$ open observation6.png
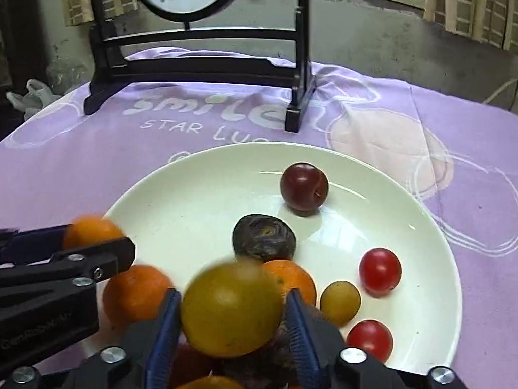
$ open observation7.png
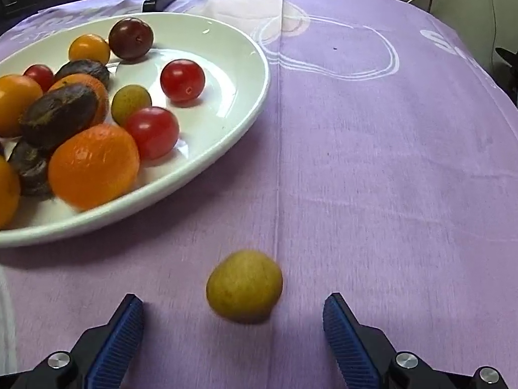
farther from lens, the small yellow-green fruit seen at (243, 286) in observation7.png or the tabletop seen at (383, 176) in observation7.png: the tabletop
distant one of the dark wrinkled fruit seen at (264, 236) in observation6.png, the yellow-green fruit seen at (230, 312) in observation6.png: the dark wrinkled fruit
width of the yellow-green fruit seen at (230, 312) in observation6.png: 4 cm
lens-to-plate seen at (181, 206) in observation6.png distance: 26 cm
